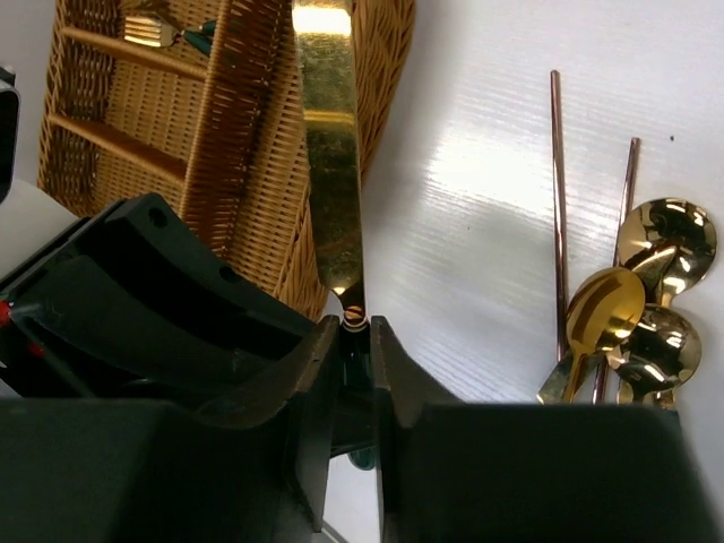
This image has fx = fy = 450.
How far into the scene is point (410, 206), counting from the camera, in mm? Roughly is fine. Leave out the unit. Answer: 295
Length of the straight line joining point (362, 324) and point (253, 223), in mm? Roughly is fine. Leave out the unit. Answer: 258
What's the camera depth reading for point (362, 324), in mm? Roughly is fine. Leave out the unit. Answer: 138
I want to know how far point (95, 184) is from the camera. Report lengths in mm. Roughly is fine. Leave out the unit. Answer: 507
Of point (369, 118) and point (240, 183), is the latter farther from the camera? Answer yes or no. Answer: yes
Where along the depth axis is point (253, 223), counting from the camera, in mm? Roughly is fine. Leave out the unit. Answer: 372
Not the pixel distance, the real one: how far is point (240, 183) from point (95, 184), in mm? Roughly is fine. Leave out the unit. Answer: 250
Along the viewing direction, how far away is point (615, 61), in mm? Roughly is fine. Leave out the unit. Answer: 224
